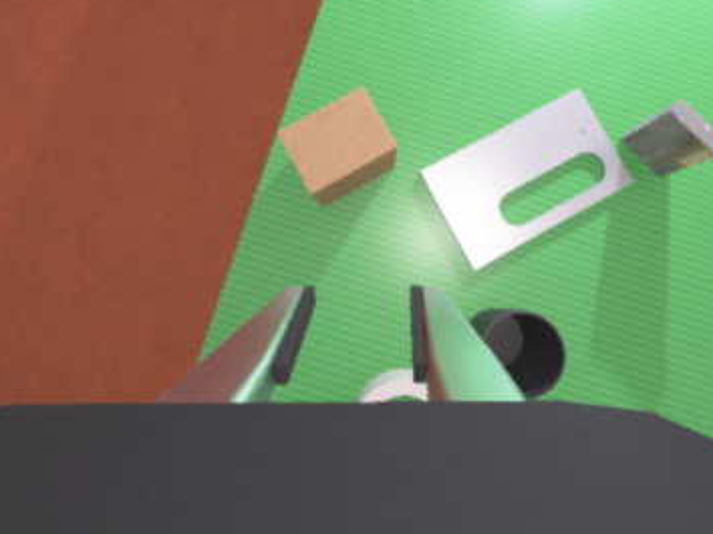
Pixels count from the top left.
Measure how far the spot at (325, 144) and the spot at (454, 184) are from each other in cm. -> 15.3 centimeters
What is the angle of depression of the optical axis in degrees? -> 87°
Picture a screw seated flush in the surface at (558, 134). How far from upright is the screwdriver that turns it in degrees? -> 0°
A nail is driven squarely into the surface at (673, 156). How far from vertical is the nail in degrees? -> 90°
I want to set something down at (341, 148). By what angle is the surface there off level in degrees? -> 0°
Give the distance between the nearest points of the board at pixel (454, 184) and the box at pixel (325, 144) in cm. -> 2.8 centimeters
